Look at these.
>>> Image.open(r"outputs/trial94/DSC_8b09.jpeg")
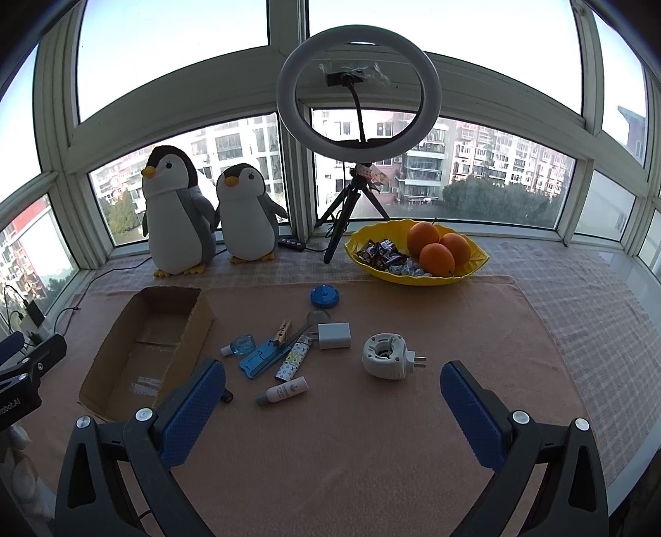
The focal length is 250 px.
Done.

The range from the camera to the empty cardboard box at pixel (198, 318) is 36.3 centimetres.
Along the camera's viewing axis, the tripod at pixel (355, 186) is 47.6 centimetres out.
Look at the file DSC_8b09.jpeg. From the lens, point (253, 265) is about 54.8 centimetres away.
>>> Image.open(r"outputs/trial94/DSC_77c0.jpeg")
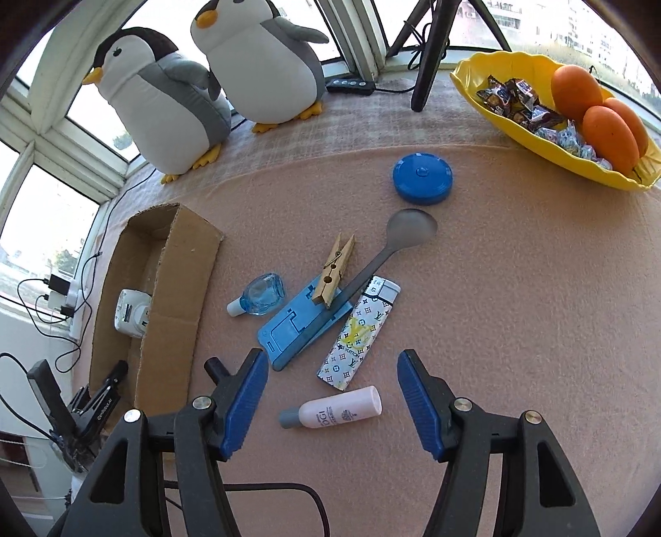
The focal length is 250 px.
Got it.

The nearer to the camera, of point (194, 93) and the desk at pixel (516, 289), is the desk at pixel (516, 289).
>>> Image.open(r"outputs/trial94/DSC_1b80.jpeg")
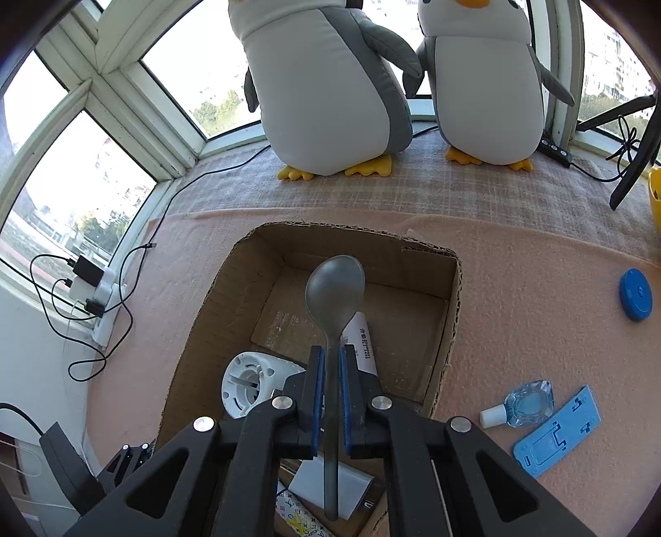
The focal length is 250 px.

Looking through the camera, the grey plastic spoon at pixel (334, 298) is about 12.8 centimetres away.
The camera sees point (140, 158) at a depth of 40.8 centimetres.
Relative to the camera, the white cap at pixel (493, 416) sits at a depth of 12.5 centimetres.
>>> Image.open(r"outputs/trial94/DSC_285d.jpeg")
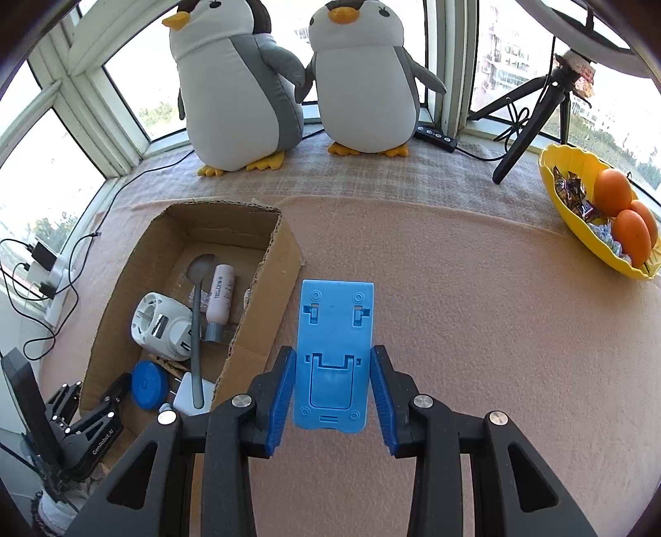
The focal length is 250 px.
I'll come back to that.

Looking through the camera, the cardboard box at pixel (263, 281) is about 16.5 centimetres away.
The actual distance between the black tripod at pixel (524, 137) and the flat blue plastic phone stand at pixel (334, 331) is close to 30.3 centimetres.
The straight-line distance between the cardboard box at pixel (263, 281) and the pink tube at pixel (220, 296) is 6.4 centimetres.
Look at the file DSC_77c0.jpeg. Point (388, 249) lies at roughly 17.9 centimetres from the camera.
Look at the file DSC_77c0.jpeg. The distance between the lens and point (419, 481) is 13.0 centimetres.
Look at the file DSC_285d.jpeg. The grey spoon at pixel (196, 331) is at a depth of 18.5 centimetres.
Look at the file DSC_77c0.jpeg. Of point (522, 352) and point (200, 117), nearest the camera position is point (522, 352).
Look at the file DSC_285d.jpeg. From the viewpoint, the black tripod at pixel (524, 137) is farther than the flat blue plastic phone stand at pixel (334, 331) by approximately 7.4 centimetres.
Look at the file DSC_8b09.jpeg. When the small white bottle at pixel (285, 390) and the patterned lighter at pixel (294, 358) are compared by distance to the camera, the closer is the small white bottle.
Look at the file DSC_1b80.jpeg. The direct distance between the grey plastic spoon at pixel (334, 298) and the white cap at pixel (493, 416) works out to 13.0 centimetres.
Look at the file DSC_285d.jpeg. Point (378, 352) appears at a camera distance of 10.8 centimetres.
